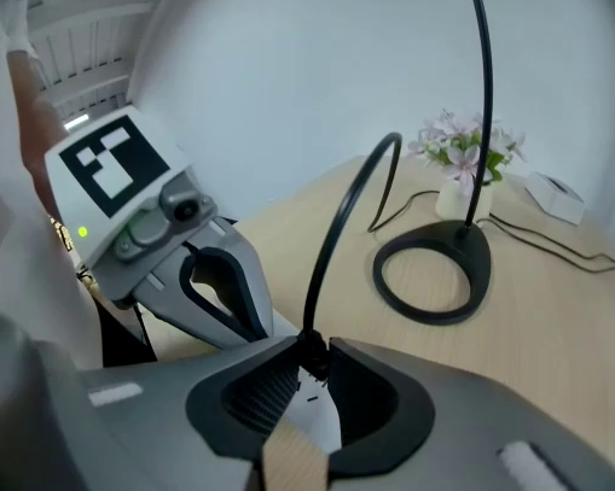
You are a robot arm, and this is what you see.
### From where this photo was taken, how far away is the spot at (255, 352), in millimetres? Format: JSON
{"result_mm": 79}

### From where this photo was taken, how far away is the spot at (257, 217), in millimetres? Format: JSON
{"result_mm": 425}

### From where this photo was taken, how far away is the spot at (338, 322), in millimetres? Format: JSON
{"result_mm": 185}

